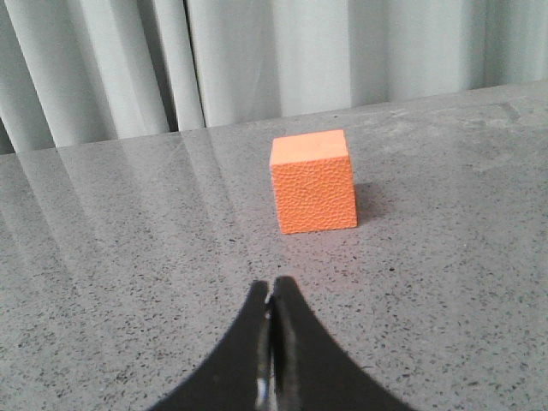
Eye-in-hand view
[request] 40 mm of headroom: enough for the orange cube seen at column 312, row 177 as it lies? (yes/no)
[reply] no
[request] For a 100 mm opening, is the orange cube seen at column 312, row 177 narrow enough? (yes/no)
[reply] yes
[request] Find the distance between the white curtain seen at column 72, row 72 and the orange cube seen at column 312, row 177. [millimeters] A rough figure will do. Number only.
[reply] 530
